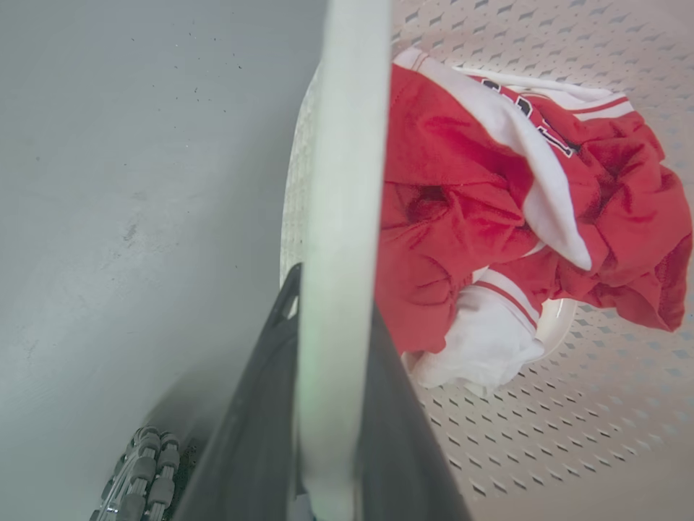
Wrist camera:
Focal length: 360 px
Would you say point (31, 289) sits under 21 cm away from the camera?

nope

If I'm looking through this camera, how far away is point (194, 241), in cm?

39.4 cm

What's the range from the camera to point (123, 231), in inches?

14.6 in

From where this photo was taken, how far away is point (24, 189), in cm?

34.1 cm

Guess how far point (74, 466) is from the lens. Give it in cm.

39.6 cm

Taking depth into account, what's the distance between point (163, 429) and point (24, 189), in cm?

30.9 cm

